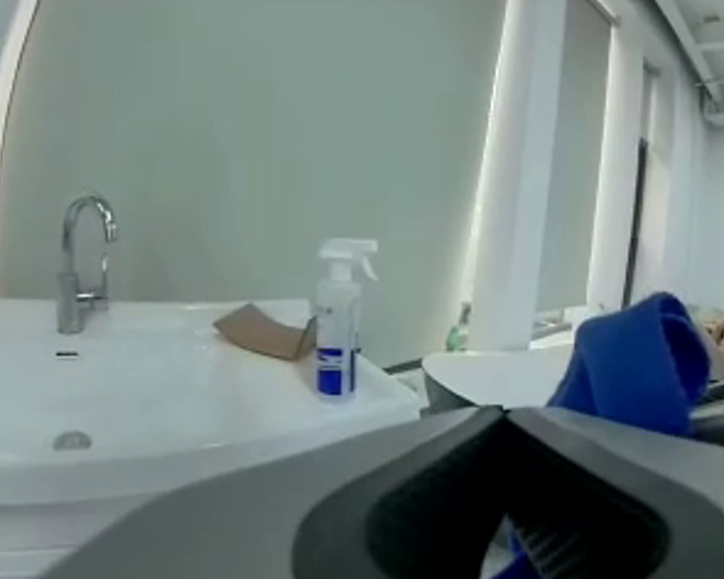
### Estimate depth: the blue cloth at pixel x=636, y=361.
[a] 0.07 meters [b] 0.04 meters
[a] 0.07 meters

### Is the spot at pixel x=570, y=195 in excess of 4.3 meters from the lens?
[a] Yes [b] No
[b] No

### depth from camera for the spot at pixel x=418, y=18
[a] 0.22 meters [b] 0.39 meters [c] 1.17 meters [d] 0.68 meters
[c] 1.17 meters

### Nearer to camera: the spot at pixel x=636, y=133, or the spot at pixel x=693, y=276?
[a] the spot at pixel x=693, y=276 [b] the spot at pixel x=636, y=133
[b] the spot at pixel x=636, y=133

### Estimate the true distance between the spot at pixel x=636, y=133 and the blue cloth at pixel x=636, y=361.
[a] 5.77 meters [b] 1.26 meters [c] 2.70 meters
[c] 2.70 meters

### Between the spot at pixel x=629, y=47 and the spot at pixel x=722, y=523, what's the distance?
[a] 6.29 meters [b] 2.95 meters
[b] 2.95 meters

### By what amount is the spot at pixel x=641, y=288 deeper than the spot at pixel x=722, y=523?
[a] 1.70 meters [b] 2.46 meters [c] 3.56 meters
[b] 2.46 meters

